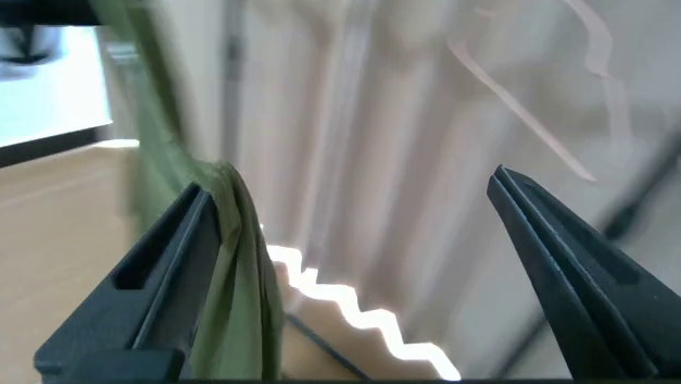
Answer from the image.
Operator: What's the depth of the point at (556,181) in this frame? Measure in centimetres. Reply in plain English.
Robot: Relative to the camera, the point at (556,181) sits at a depth of 70.7 cm.
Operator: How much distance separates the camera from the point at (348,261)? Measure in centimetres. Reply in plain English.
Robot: Along the camera's viewing axis, the point at (348,261) is 111.9 cm out.
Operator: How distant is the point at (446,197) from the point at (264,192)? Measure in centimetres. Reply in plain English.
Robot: The straight-line distance between the point at (264,192) and the point at (446,197) is 60.6 cm.
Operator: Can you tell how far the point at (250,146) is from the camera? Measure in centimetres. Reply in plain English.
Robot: The depth of the point at (250,146) is 110.0 cm.
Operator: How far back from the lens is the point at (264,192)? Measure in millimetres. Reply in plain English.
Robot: In camera coordinates, the point at (264,192) has a depth of 1182 mm.
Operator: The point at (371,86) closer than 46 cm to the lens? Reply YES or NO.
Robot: NO.
